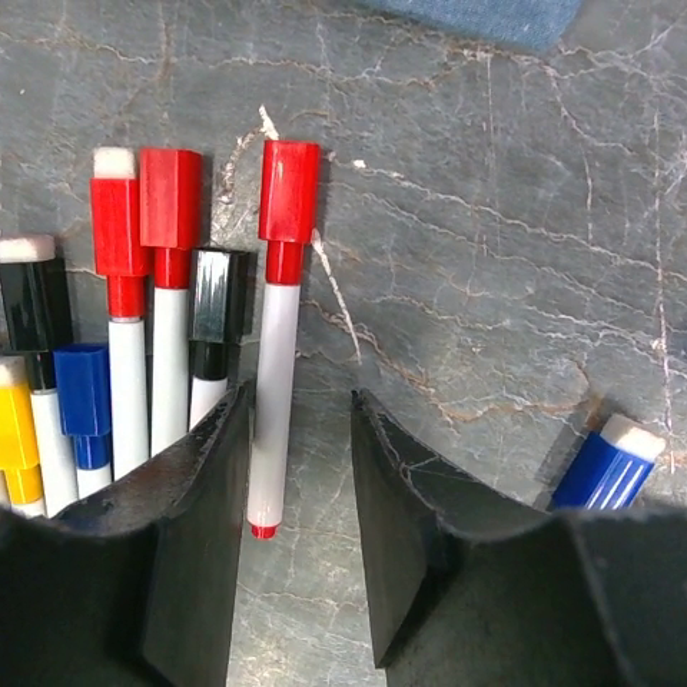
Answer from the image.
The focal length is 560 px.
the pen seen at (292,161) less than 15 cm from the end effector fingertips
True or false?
True.
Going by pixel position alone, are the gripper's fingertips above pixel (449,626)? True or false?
True.
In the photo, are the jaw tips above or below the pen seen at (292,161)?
Below.
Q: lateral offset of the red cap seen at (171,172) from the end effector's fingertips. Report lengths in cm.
3.0 cm to the left.
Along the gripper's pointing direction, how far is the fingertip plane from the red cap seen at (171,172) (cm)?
3.3 cm.
